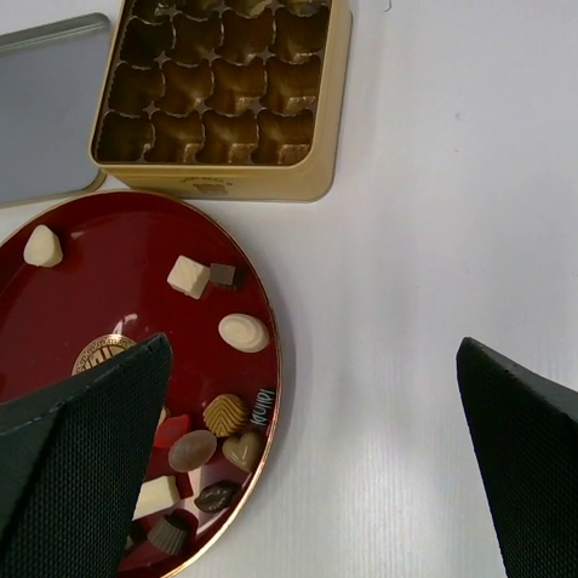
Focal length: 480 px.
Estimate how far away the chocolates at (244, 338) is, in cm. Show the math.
Physical size ≈ 2.7 cm
Edges: (244, 314), (244, 352)
Size in pixels = 352 − 314 = 38 px
Depth = focal length × physical size ÷ size in pixels = 480 × 2.7 ÷ 38 = 34.1 cm
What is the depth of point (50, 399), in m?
0.092
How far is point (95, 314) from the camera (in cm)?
39.1
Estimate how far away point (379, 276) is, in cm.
34.7
